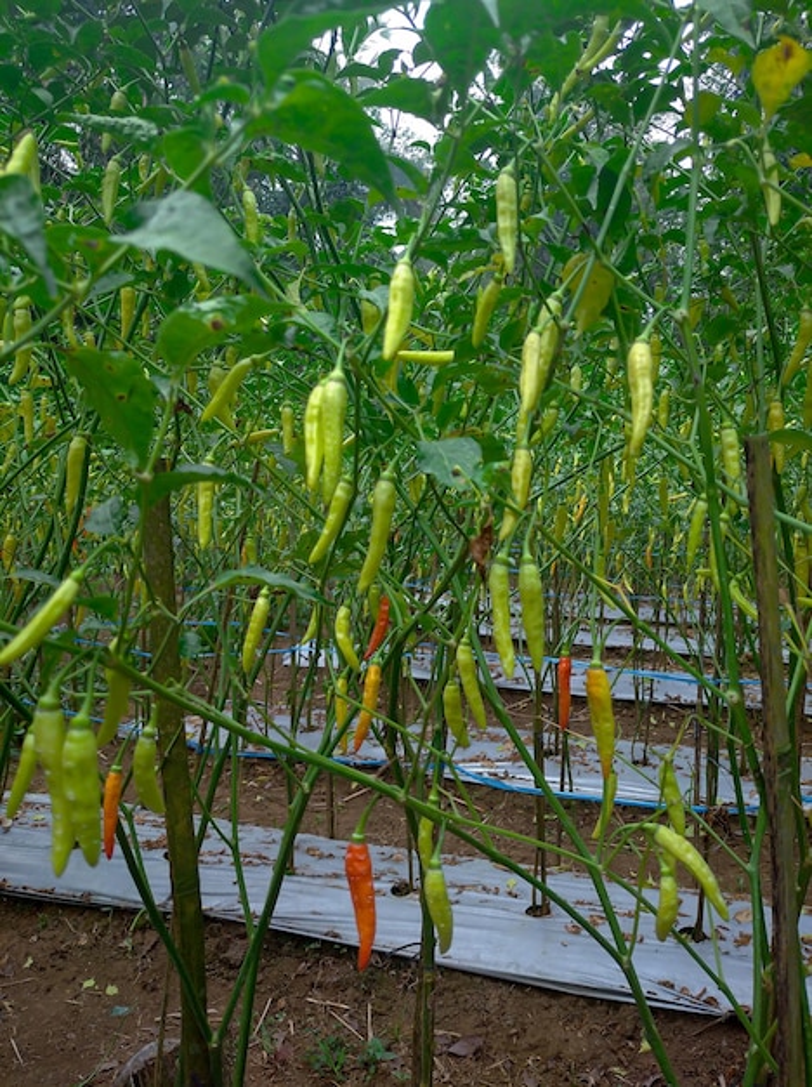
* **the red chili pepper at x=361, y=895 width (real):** 0.4 in
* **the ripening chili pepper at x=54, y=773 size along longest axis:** 2.2 in
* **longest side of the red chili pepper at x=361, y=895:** 2.3 in
